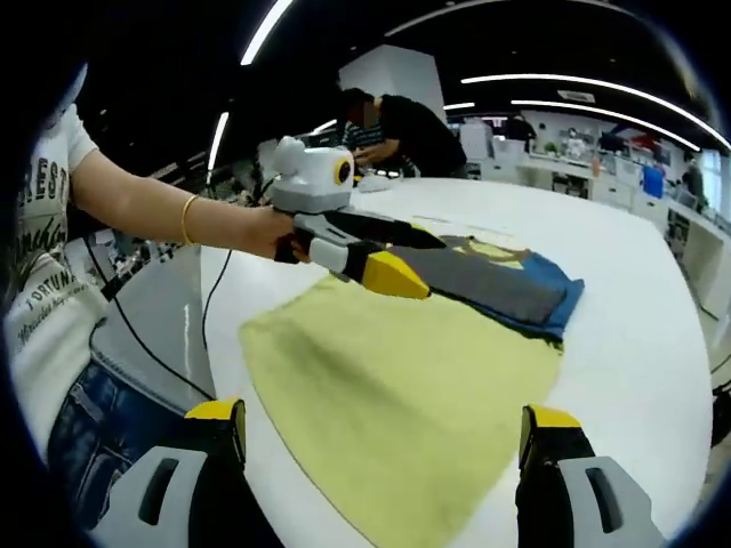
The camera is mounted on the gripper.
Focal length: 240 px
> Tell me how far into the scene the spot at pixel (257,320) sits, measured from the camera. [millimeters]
About 343 mm.
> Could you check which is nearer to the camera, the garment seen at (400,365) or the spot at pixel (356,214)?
Pretty sure it's the garment seen at (400,365).
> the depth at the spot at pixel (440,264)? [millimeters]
Depth: 377 mm.
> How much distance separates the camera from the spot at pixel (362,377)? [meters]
Its depth is about 0.227 m.
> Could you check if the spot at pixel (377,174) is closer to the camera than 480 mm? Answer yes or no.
no
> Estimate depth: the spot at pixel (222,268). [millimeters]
It's about 609 mm away.
